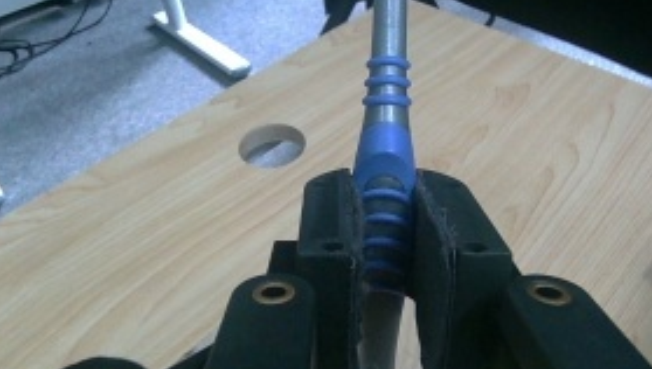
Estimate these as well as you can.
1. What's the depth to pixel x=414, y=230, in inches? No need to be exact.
4
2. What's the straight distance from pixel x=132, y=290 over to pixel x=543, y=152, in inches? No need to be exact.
11
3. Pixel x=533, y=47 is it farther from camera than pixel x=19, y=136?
No
